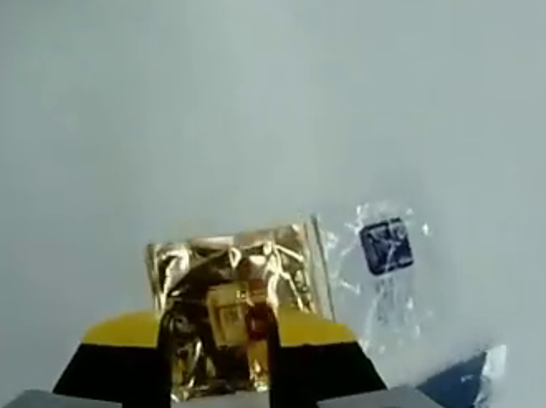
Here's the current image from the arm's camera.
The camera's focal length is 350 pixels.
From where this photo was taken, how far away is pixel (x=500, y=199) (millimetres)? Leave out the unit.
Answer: 177
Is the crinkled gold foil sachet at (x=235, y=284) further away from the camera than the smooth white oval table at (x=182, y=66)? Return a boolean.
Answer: False
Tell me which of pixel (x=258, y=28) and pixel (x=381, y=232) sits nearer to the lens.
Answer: pixel (x=381, y=232)
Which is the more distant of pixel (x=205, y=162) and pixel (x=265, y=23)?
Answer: pixel (x=265, y=23)
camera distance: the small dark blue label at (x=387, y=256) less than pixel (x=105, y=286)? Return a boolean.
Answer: False
